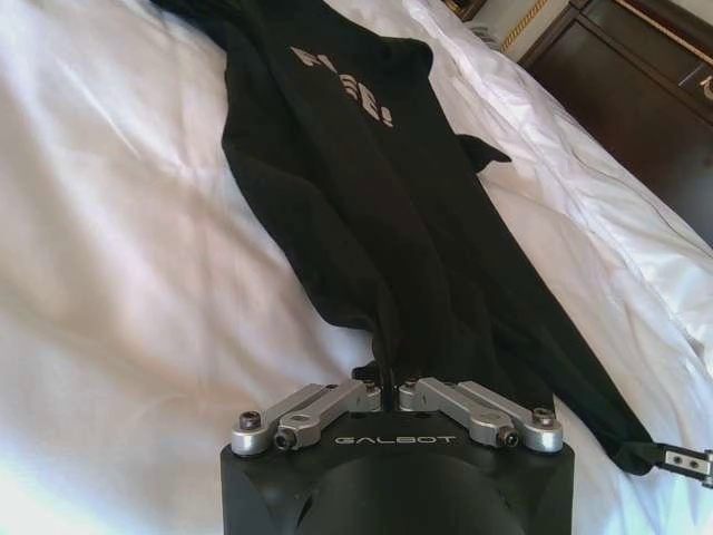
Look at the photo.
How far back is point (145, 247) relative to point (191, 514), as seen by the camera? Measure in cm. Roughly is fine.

5 cm

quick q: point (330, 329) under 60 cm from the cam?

Yes

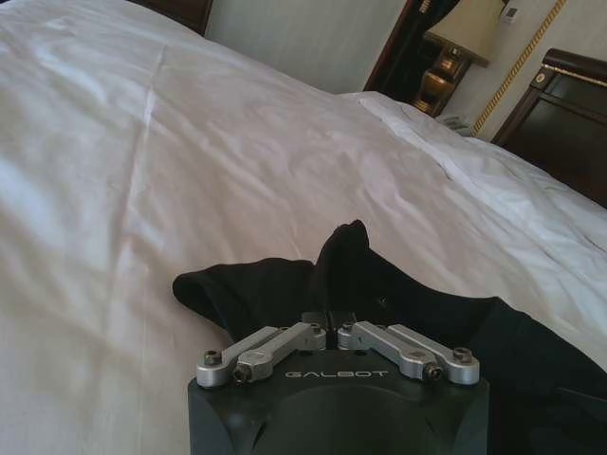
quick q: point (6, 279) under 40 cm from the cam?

Yes

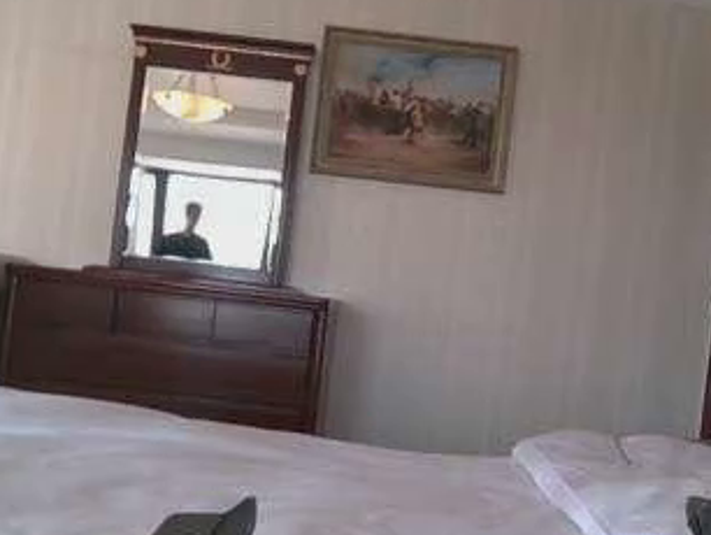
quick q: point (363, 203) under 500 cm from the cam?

Yes

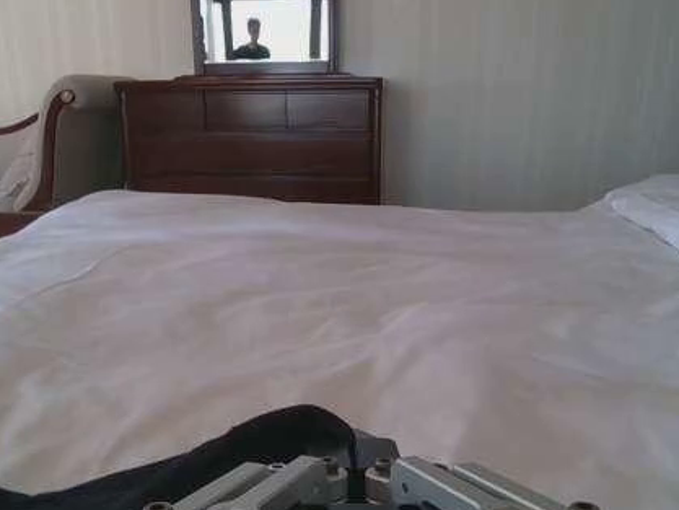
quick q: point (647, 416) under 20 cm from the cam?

No

